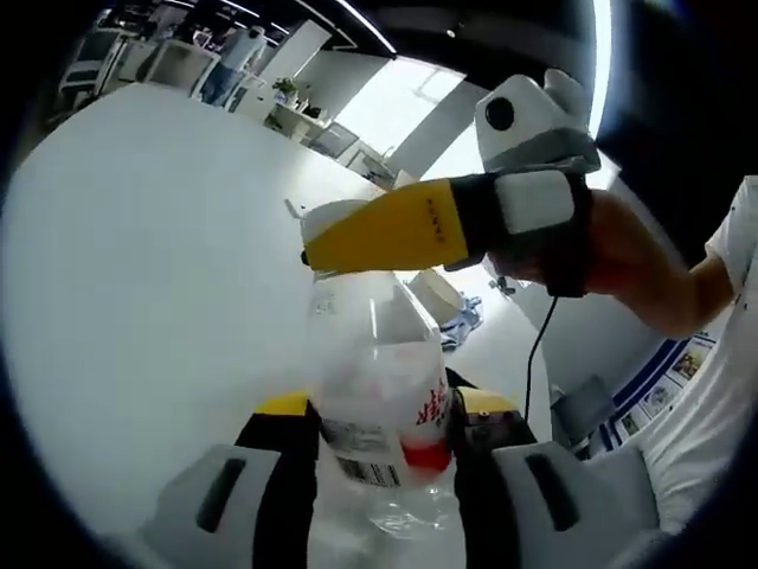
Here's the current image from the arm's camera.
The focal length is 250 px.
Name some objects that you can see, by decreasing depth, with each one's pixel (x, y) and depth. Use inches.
green potted plant: [287, 89]; 90.5 in
blue cloth: [456, 331]; 16.1 in

